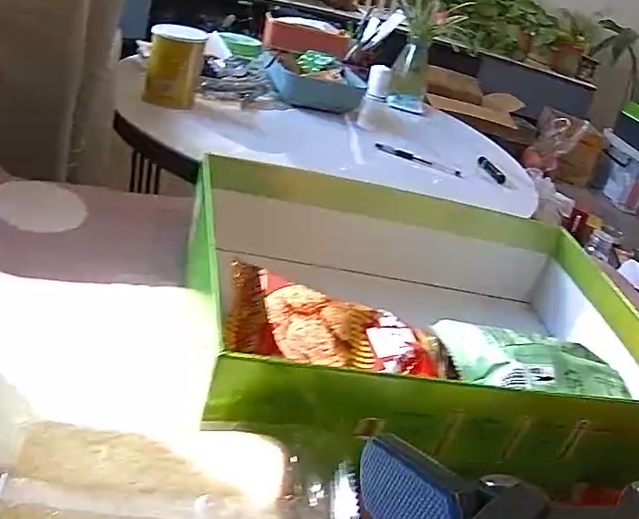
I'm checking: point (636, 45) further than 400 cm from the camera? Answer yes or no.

No

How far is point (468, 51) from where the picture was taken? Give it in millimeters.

Roughly 2675 mm

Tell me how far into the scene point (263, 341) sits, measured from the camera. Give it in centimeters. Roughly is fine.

Roughly 32 cm

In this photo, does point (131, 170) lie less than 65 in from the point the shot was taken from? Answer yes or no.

Yes

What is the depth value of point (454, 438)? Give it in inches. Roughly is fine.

Roughly 12 in

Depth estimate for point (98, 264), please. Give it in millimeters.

Roughly 403 mm

